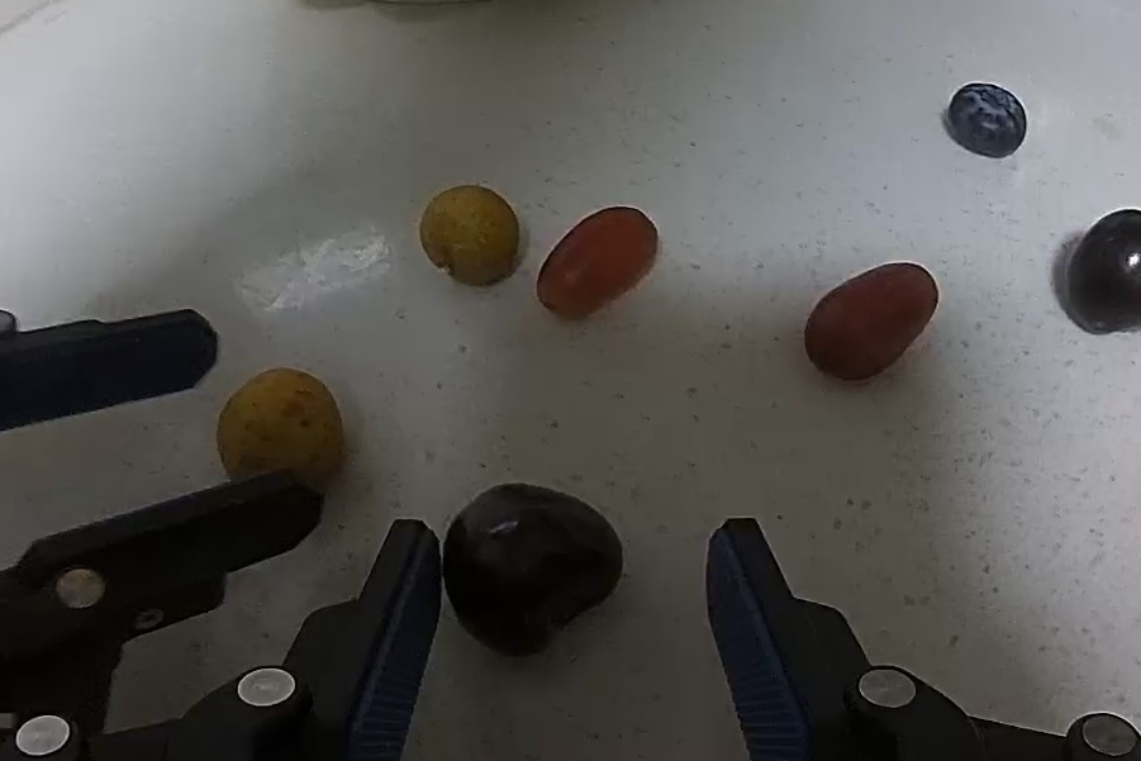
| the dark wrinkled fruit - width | 3 centimetres |
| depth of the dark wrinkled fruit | 12 centimetres |
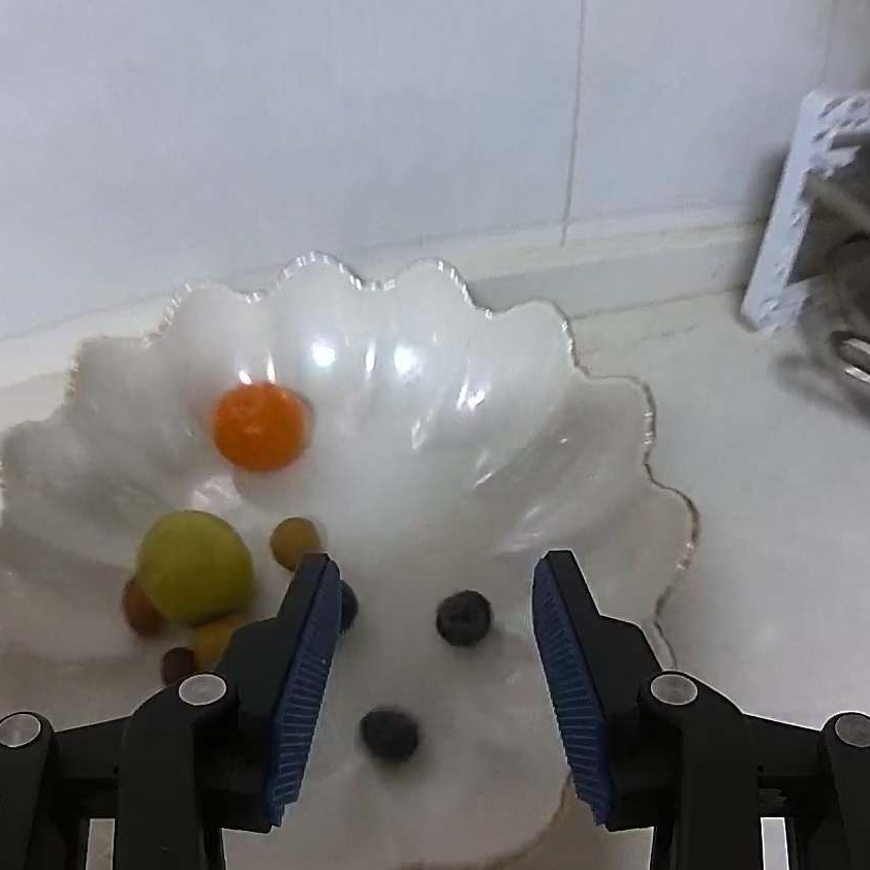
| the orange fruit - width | 5 centimetres |
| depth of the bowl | 26 centimetres |
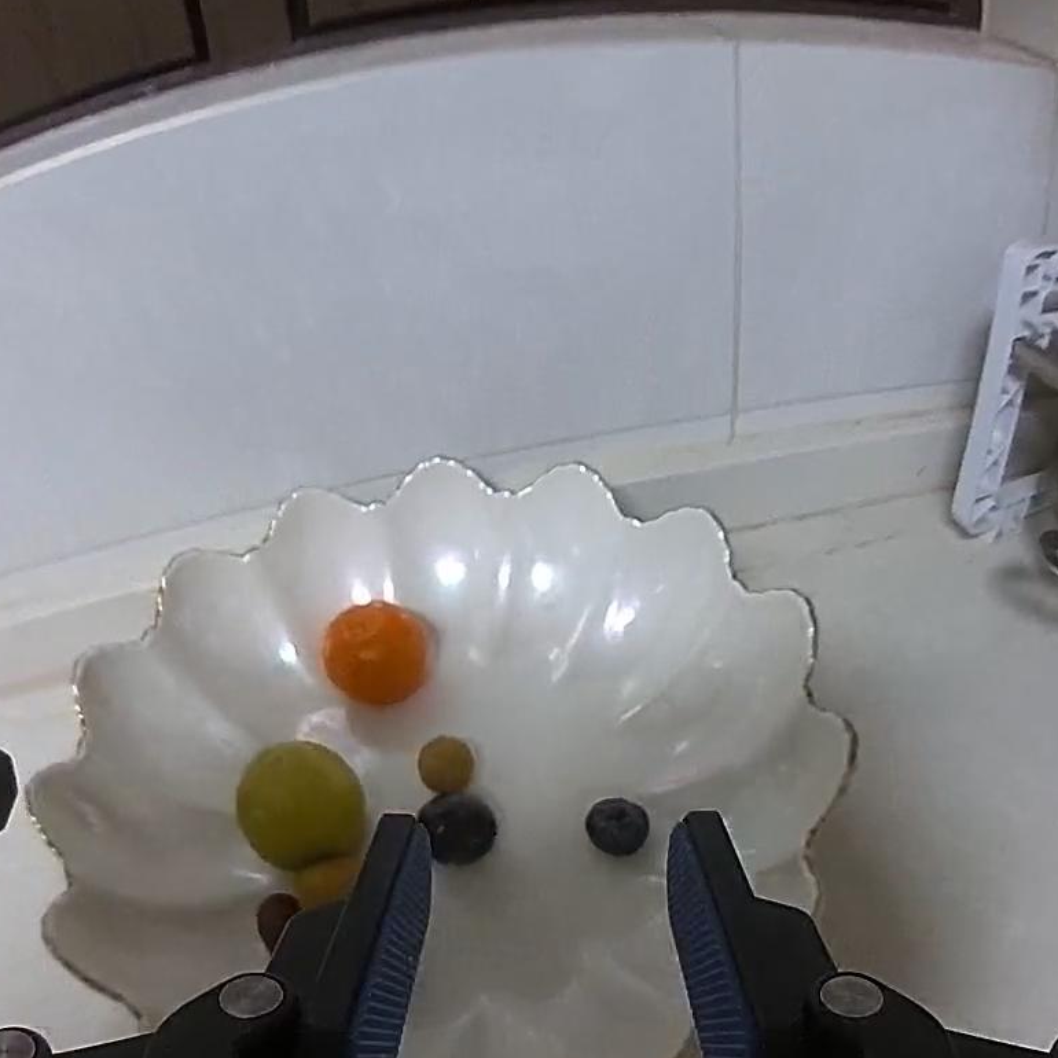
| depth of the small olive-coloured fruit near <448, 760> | 33 centimetres |
